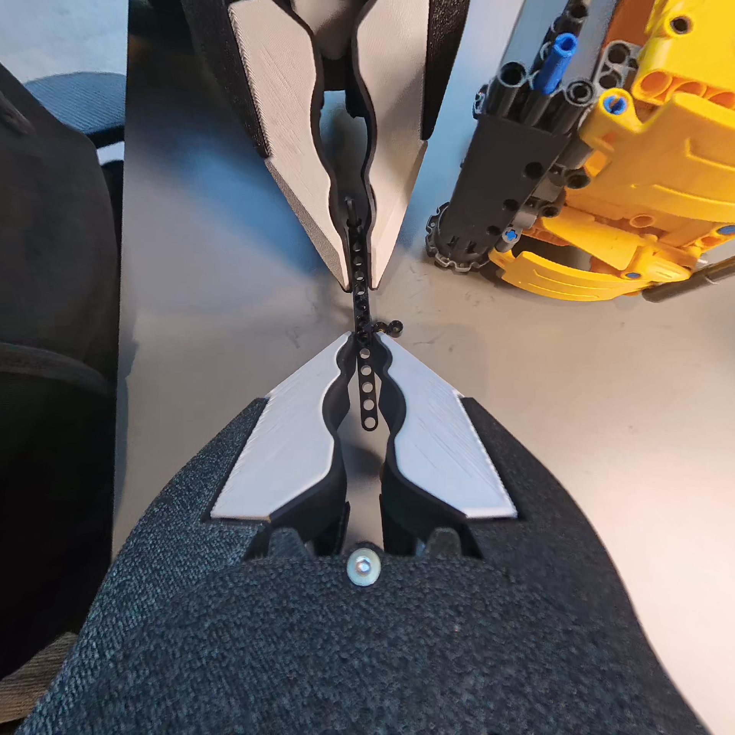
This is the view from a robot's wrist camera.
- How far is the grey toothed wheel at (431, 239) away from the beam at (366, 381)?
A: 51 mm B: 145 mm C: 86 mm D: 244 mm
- C
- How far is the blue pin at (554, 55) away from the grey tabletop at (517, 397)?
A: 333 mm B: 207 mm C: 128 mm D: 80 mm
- C
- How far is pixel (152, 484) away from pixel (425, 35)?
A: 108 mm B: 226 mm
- B
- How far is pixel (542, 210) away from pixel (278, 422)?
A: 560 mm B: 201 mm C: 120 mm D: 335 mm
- C
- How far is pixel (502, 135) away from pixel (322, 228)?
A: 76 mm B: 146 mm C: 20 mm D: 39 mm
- A
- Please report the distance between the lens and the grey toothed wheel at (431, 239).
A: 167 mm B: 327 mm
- A
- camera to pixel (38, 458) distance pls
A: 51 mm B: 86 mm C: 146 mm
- C
